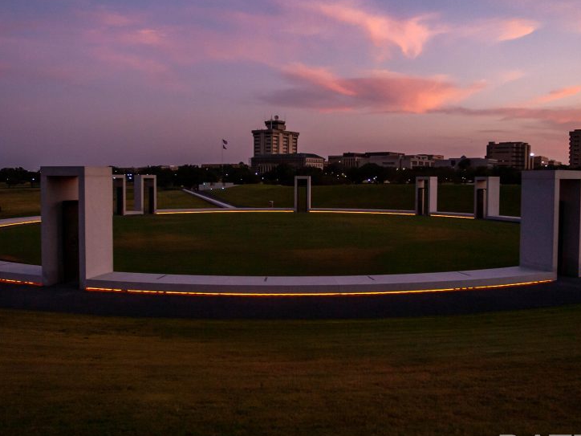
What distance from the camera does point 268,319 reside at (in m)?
9.67

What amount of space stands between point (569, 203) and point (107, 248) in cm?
1326

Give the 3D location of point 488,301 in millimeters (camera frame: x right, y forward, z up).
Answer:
(4411, 11295, -1852)

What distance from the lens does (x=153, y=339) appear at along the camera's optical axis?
26.3ft

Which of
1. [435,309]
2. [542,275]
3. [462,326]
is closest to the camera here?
[462,326]

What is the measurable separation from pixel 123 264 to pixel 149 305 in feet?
15.9

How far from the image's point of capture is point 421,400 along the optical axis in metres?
5.05

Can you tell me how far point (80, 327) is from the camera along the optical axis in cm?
873

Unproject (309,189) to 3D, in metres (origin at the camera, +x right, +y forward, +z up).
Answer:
(1.36, 36.07, 2.07)

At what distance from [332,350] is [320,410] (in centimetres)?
245

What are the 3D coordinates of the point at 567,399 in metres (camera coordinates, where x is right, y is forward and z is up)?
(2.69, 5.00, -1.76)

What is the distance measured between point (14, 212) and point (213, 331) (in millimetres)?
35305

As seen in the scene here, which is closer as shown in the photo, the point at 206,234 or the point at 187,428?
the point at 187,428

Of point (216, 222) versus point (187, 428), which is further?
point (216, 222)

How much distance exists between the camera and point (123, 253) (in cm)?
1717

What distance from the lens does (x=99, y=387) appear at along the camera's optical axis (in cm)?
534

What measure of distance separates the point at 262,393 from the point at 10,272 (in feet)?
35.6

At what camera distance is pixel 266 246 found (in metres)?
18.7

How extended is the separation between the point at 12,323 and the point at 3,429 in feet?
16.9

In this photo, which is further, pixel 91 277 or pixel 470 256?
pixel 470 256

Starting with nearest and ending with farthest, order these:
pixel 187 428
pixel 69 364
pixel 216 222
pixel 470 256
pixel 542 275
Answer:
pixel 187 428, pixel 69 364, pixel 542 275, pixel 470 256, pixel 216 222

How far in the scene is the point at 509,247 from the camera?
19.3 m

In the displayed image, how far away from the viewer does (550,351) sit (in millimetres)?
6782
